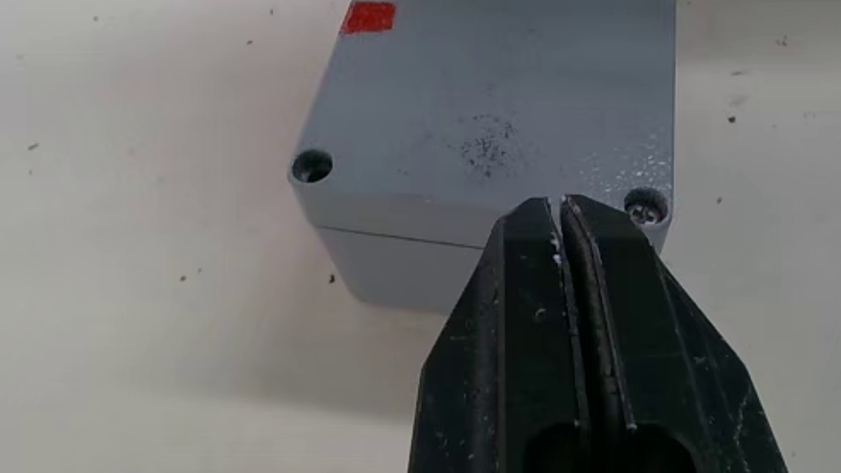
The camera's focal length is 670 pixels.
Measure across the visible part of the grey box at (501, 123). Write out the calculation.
Real span ≈ 6.9 cm
Edge pixels: (312, 104), (672, 141)
Span in the image = √((672 - 312)² + (141 - 104)²) = 362 px
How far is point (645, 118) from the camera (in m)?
0.13
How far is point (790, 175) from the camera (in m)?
0.19
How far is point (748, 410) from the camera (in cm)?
6.1
